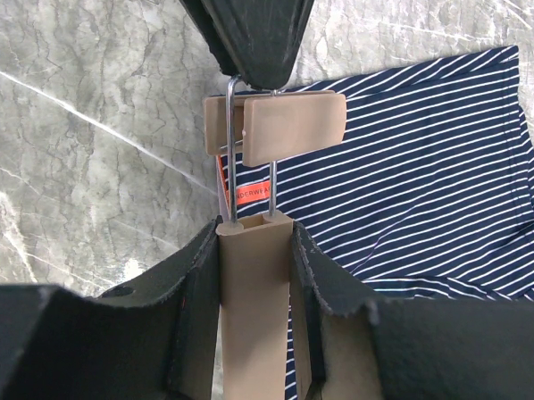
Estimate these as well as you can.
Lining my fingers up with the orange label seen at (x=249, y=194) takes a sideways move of 0.9 cm left.
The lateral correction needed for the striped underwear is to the right.
